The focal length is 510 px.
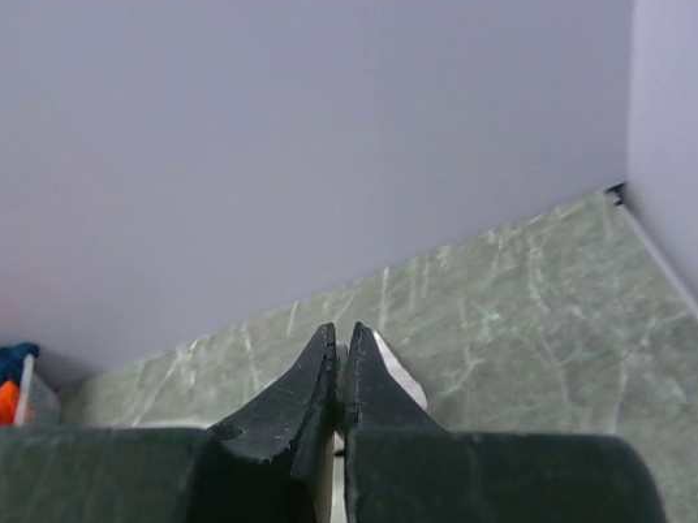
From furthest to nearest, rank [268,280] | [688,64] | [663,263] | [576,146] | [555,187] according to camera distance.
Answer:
[268,280], [555,187], [576,146], [663,263], [688,64]

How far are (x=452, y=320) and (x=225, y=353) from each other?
0.350 meters

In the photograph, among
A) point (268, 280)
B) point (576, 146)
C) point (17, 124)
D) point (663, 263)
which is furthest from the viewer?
point (268, 280)

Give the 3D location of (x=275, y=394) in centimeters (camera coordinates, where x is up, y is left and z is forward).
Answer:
(-2.4, 1.3, 9.3)

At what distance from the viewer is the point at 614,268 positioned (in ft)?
2.075

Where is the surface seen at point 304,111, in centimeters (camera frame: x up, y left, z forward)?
(16.5, 4.9, 57.0)

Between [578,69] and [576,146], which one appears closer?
[578,69]

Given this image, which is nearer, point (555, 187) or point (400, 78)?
point (400, 78)

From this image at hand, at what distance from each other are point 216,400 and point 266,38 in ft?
1.610

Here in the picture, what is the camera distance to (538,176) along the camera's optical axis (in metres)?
0.683

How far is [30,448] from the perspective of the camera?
1.33 inches

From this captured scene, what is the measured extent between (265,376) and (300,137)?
13.53 inches

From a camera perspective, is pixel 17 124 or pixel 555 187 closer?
pixel 17 124

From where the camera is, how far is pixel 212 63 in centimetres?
51.7

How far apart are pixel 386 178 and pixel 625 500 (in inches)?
25.01

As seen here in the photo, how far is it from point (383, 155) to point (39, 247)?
1.482 ft

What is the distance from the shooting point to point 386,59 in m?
0.538

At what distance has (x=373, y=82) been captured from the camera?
1.826ft

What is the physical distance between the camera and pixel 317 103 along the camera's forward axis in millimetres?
565

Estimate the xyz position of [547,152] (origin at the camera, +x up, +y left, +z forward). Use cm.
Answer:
(14.0, -25.6, 65.7)

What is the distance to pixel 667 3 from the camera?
0.470 meters

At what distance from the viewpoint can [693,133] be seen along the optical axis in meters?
0.502

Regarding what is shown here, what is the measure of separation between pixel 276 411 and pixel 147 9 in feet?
1.625
